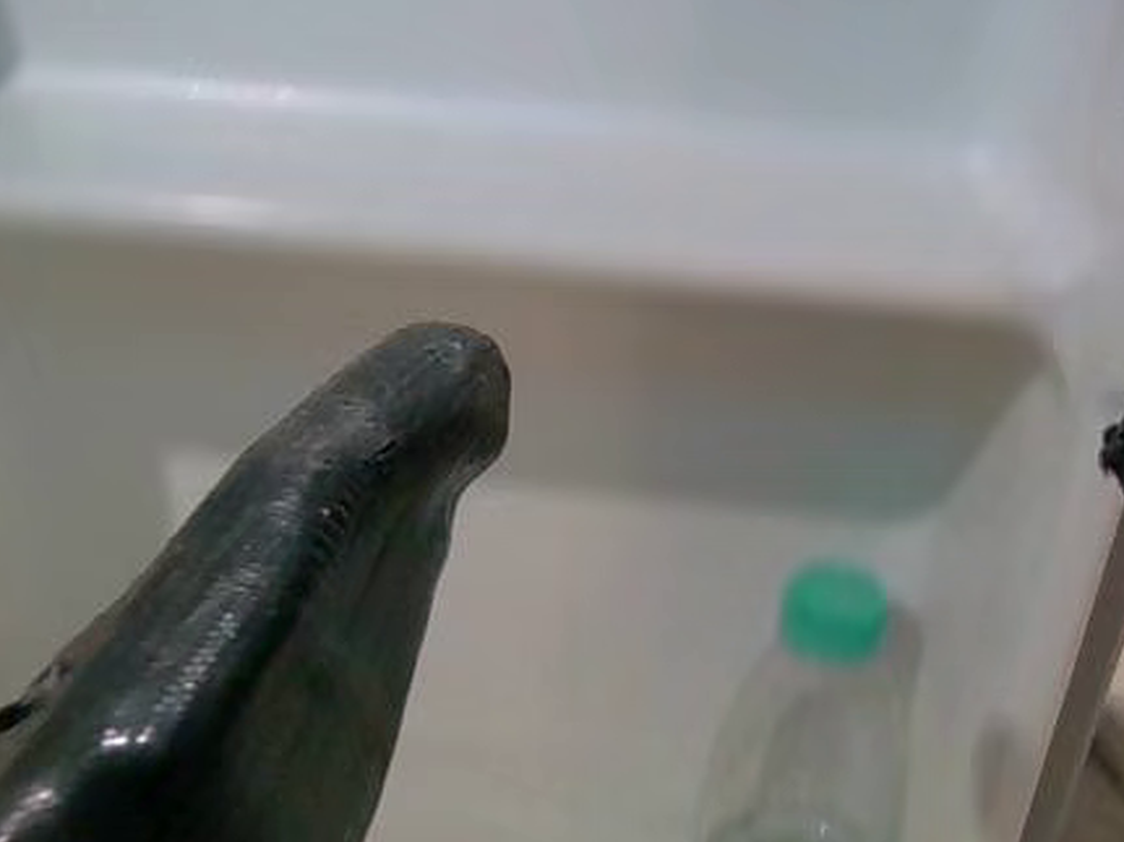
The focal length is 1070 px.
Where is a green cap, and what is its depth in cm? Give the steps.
Pixel: (833, 613)
Edge pixels: (781, 611), (887, 611)
Span in the image = 887 - 781 = 106 px
Actual span ~ 3.0 cm
Distance = focal length * actual span / span in the image = 1070 * 3.0 / 106 = 30.3 cm
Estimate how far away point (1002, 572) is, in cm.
25.0
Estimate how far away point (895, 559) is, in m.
0.30
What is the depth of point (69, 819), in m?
0.05
